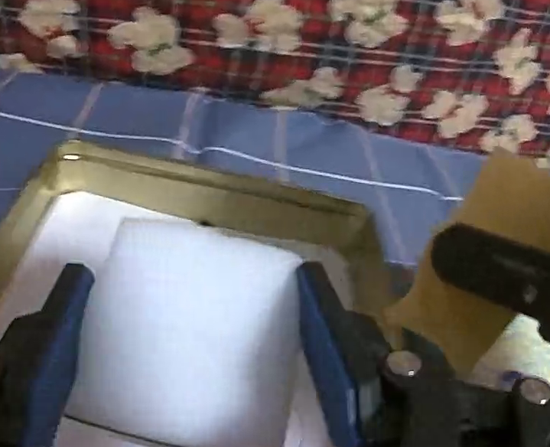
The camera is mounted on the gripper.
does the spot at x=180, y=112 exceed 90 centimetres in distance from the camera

Nope

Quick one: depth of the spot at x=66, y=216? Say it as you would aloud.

Twenty-six centimetres

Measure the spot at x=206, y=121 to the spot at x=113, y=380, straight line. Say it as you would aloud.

Thirty-four centimetres

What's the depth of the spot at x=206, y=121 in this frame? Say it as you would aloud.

Forty-one centimetres

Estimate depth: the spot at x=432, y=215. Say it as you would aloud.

Forty centimetres

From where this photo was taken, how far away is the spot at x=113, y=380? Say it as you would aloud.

Ten centimetres

